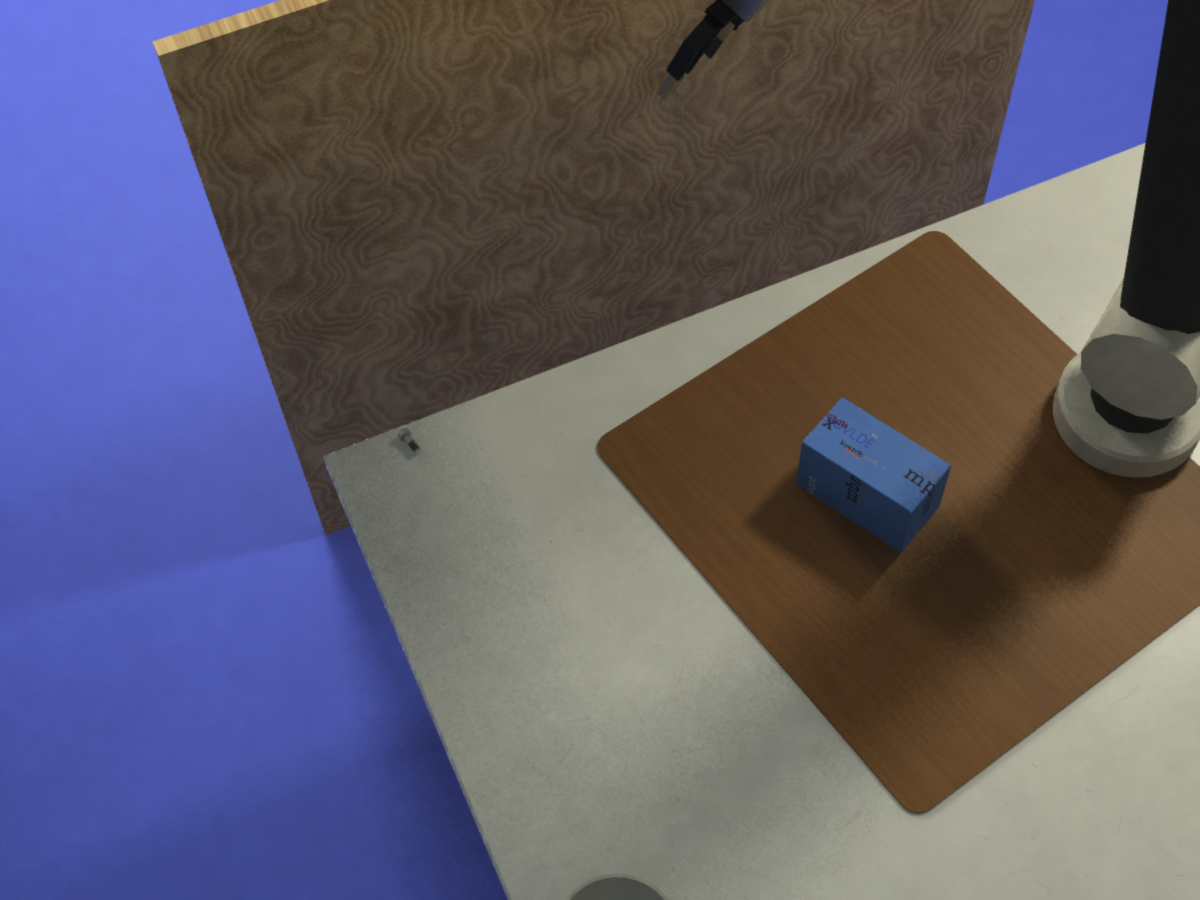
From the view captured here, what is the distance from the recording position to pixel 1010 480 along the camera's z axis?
5.167 feet

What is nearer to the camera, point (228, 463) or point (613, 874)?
point (613, 874)

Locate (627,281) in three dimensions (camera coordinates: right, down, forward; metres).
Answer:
(0.034, -0.211, 2.092)

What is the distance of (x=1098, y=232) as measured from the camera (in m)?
1.732

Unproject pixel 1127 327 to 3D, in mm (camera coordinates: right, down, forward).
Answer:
(454, -105, 1436)

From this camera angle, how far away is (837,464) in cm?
150.3

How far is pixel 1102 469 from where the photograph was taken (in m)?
1.572

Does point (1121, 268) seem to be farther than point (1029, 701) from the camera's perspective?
Yes

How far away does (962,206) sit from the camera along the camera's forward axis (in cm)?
228.1

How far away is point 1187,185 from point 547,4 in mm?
670

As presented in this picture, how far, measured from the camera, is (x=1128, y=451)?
1.547 m

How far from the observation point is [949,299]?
66.49 inches

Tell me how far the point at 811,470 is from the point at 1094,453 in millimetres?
268

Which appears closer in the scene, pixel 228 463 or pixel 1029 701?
pixel 1029 701

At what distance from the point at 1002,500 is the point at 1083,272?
293mm

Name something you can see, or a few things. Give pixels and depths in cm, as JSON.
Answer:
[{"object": "box", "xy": [872, 474], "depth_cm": 149.6}]

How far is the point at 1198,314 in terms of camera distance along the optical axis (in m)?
1.412

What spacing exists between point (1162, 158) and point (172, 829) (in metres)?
1.410
